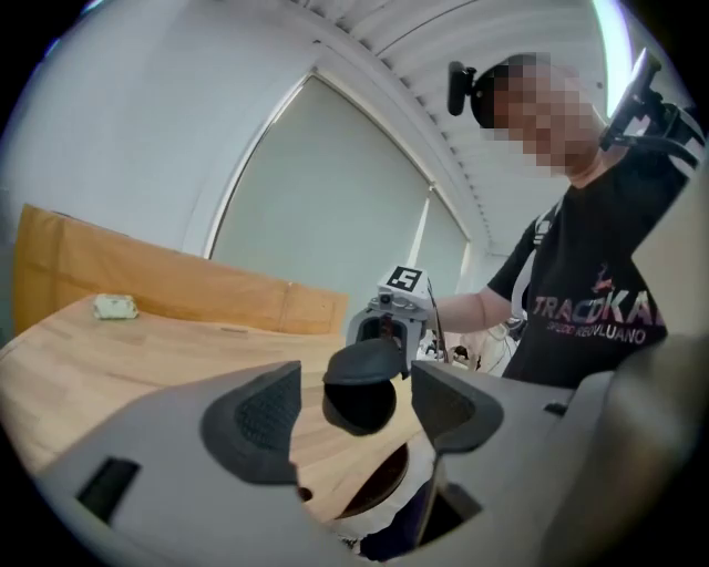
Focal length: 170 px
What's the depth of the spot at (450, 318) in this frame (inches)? 14
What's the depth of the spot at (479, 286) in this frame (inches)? 127
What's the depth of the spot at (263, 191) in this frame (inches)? 32
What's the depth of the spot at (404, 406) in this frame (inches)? 19
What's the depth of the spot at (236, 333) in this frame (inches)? 24
